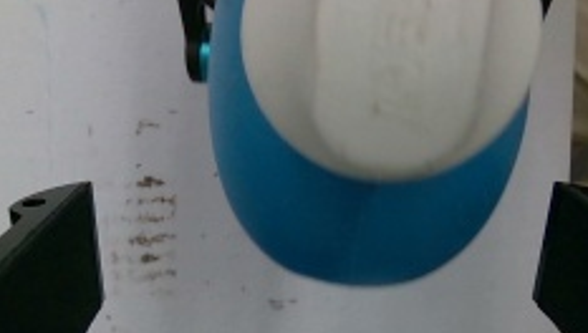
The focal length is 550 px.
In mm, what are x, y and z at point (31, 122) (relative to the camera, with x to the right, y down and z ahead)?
(-158, -26, 324)

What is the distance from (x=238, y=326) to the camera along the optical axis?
0.32 metres

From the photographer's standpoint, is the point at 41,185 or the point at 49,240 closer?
the point at 49,240

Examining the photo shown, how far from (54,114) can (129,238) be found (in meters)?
0.09

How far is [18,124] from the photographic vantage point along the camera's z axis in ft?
1.06

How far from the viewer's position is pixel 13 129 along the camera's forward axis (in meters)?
0.33

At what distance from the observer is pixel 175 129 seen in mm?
321

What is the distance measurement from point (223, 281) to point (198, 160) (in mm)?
73

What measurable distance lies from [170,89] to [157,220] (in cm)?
7.8

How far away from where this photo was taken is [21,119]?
325 mm

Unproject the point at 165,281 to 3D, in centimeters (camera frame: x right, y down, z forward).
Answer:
(-7.7, 6.9, 32.1)

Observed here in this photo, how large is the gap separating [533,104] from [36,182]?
293mm

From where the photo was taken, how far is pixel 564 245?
0.10 metres

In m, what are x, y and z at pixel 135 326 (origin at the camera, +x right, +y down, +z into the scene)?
(-0.096, 0.097, 0.322)

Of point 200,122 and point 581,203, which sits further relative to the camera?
point 200,122

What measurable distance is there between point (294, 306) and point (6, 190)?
0.616 ft

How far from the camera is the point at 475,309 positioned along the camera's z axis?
314 millimetres

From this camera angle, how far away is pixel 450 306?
1.032ft

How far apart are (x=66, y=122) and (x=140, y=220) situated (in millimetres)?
73

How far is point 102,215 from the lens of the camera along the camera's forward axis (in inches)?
12.70
